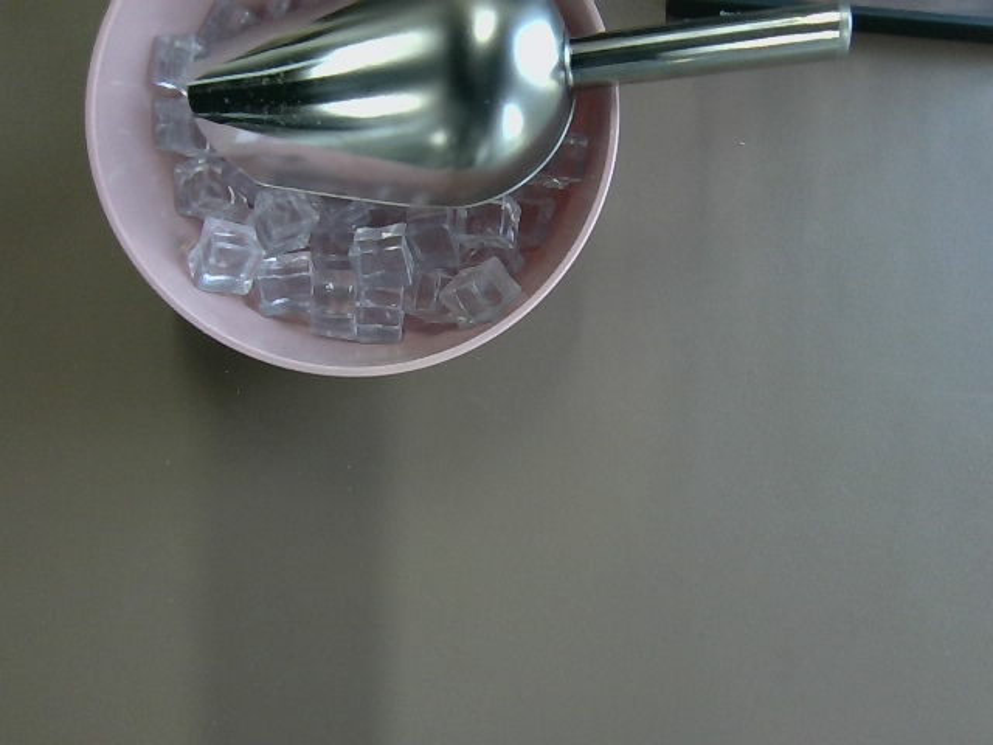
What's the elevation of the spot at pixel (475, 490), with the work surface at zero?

roughly 0 millimetres

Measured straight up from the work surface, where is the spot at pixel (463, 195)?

roughly 89 millimetres

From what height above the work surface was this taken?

roughly 363 millimetres

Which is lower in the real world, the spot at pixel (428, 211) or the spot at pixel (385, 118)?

the spot at pixel (428, 211)

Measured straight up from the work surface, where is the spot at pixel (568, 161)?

roughly 67 millimetres

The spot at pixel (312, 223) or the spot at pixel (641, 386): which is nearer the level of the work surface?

the spot at pixel (641, 386)

